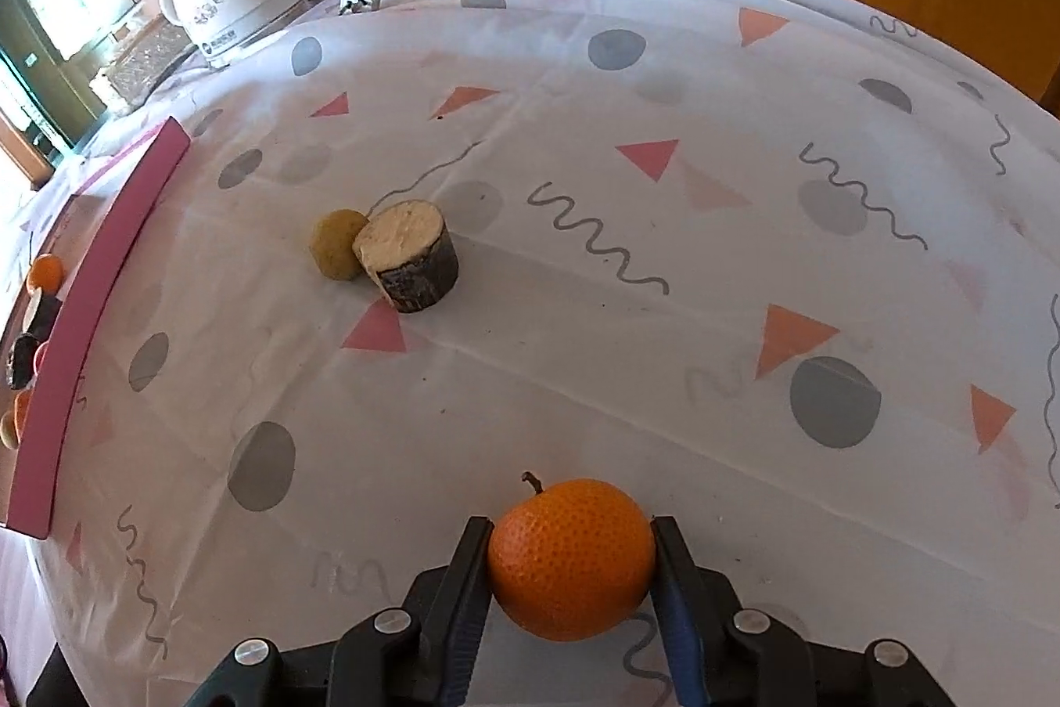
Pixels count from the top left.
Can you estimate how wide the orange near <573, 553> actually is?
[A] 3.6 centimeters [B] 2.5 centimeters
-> [A]
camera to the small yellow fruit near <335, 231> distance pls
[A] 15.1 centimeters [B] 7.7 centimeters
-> [A]
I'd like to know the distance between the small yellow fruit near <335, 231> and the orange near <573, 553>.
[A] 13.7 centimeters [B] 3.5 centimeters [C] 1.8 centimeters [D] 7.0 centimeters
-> [A]
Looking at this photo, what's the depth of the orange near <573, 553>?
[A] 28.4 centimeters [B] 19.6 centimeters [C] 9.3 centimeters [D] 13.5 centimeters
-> [C]
